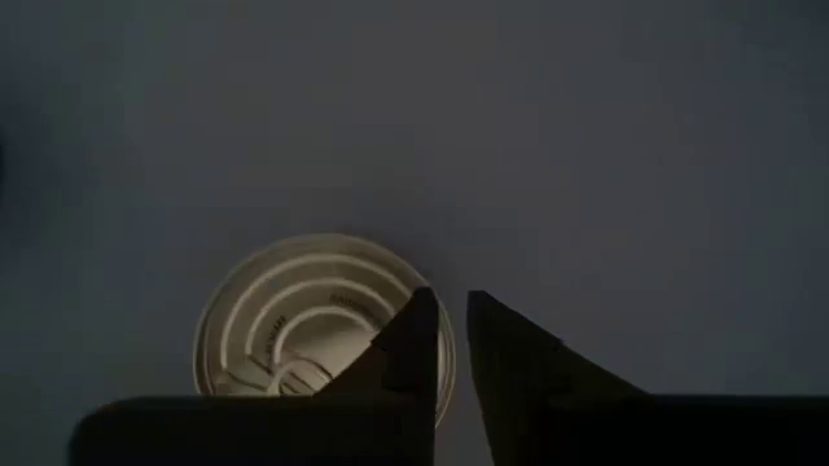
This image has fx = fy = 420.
(1) In the wrist camera image, what side-to-side and up-down translation aligns the tool tip with the ribbed silver lid at pixel [317, 330], in mm? Just the number. Positive means right and up.
Solution: -43, -22
(2) What distance along the pointing axis separates the jaws from the ribbed silver lid at pixel [317, 330], in mm? Just the number.
Solution: 25
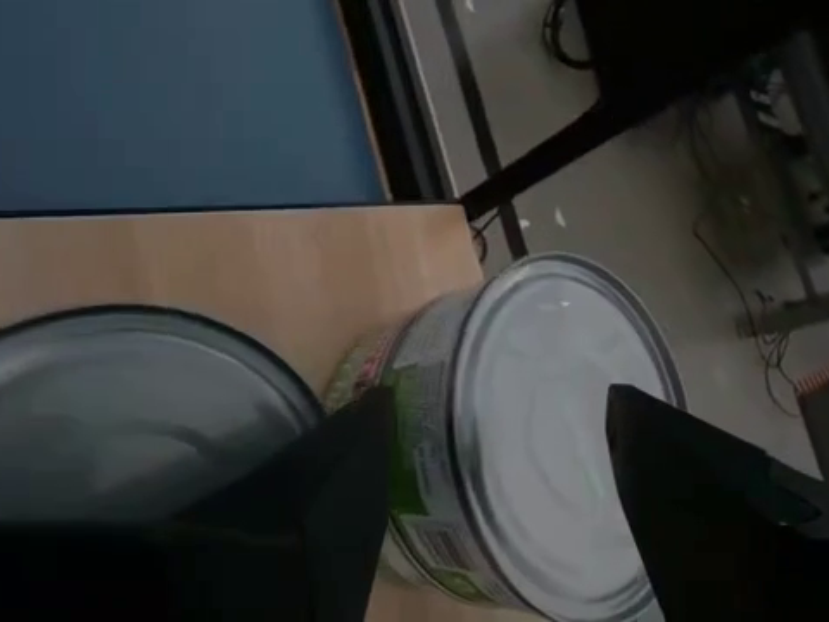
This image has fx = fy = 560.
(3) In the wrist camera image, what side-to-side and up-down translation aligns the tool tip with the green-labelled tin at pixel [556, 415], in mm? Just the number. Positive means right and up.
Solution: +13, -9
(4) What distance along the pointing axis separates the jaws from the green-labelled tin at pixel [556, 415], in mm? Just the number.
Solution: 14
